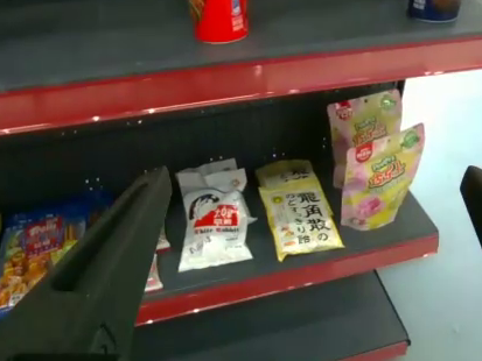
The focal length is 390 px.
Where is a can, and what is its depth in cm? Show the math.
Pixel: (228, 2)
Opposite edges: (190, 13), (246, 13)
Size in the image = 246 - 190 = 56 px
True size ≈ 6.3 cm
Distance from the camera = focal length × true size / size in the image = 390 × 6.3 / 56 = 43.9 cm
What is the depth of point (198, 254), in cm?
73.5
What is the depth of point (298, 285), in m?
0.753
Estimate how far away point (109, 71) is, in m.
0.397
